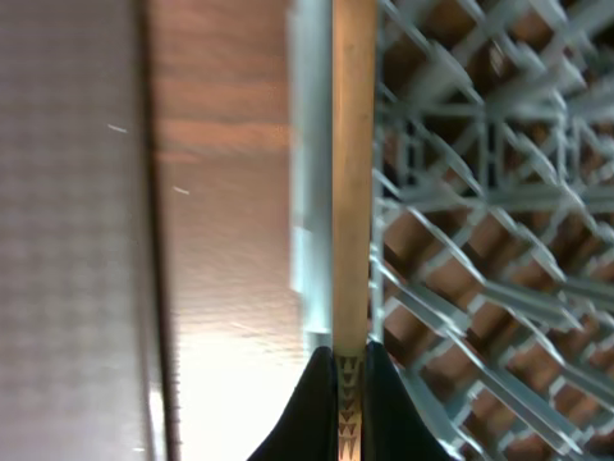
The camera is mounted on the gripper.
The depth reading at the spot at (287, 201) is 25.6 centimeters.
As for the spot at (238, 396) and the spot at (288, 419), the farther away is the spot at (238, 396).
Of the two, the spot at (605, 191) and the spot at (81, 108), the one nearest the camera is the spot at (605, 191).
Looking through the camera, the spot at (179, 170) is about 25.4 centimeters away.
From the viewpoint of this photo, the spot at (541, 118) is 24.0 centimeters away.
